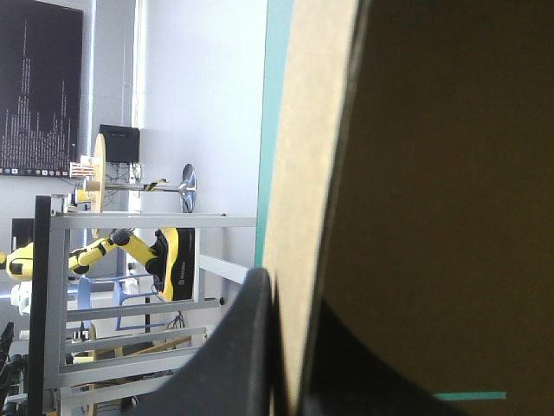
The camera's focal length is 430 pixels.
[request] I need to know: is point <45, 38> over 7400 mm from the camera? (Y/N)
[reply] N
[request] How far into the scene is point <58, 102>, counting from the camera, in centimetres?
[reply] 481.2 cm
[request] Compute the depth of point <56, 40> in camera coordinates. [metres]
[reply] 4.758 m
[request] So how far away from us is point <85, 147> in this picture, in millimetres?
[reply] 4954 mm
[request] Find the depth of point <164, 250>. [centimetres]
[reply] 353.7 cm
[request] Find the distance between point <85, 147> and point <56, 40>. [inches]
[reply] 47.3 in
